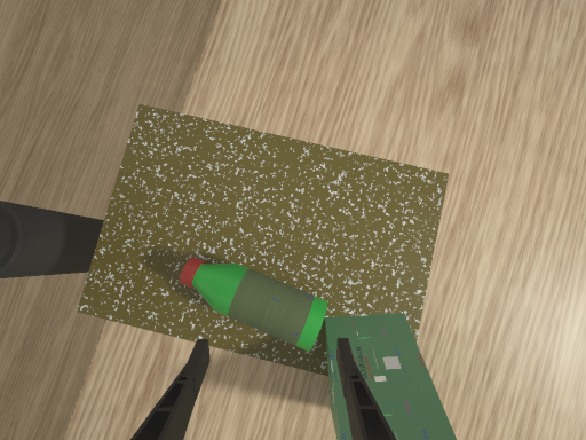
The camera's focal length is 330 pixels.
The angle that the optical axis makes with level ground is 84°.
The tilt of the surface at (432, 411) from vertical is 36°.
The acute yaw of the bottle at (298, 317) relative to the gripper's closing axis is 23°.
